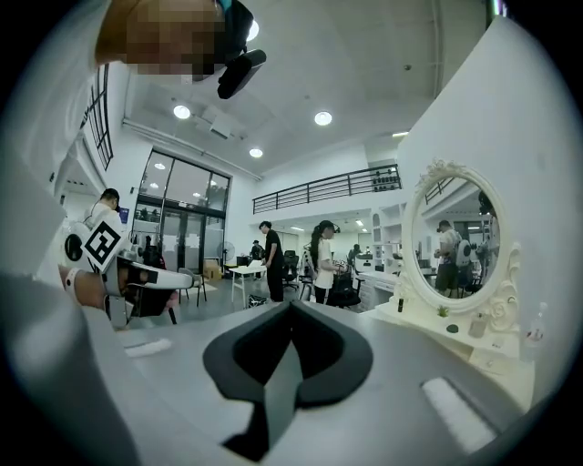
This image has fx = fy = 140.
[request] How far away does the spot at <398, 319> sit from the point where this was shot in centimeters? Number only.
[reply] 52
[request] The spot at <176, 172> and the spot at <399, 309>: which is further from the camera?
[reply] spot at <176, 172>
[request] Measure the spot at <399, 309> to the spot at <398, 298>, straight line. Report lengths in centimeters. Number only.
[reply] 7
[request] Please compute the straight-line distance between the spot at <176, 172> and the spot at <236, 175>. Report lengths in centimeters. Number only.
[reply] 246
